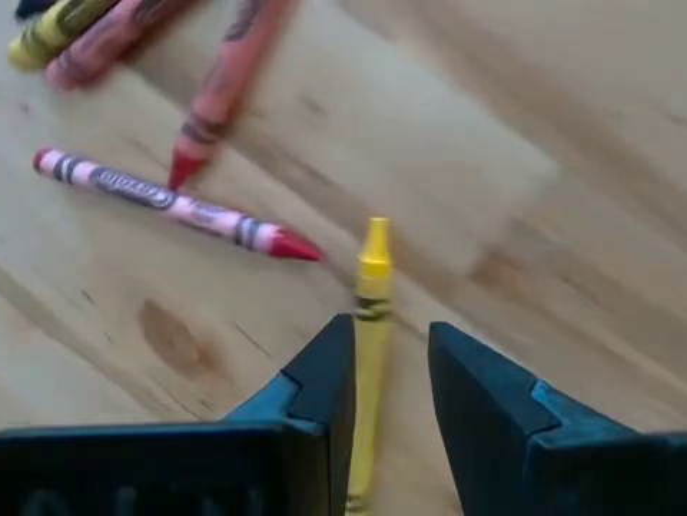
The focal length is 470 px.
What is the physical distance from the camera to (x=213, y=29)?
12.1 centimetres

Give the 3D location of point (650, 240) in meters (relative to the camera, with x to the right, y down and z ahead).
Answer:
(0.069, -0.004, 0.102)

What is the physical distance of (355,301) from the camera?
5.02 inches

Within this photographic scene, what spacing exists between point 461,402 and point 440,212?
0.162 ft

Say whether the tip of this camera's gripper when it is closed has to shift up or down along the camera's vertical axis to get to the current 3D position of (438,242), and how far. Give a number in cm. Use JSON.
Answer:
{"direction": "up", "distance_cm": 2.3}

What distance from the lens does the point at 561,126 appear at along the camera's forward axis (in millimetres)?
102

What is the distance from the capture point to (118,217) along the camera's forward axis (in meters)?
0.146

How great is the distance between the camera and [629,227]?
102mm

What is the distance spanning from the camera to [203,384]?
152 mm

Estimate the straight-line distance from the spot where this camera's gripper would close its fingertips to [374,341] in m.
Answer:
0.018

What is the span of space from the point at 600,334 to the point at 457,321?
0.112 feet

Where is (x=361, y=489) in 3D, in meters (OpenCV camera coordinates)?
(0.005, 0.069, 0.138)

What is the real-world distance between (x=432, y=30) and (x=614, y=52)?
39mm

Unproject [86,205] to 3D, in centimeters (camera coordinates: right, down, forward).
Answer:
(-8.1, -1.7, 14.9)

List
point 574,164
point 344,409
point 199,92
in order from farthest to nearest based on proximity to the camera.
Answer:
1. point 199,92
2. point 574,164
3. point 344,409

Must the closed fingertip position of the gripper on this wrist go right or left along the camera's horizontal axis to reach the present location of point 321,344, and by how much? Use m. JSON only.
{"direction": "left", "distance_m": 0.018}

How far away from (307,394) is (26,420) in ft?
0.567

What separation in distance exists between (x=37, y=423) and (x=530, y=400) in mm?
192

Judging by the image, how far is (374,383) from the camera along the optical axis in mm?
129

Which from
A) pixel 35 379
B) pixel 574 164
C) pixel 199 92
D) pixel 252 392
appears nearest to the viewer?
pixel 574 164

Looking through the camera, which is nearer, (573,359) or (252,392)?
(573,359)

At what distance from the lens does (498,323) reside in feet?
0.384

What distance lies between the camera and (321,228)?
126 mm

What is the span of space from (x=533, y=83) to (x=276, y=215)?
7.2 centimetres

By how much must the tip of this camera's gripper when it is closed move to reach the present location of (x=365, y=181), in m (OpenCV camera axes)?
(-0.008, -0.038, 0.010)

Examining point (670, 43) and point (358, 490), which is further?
point (358, 490)
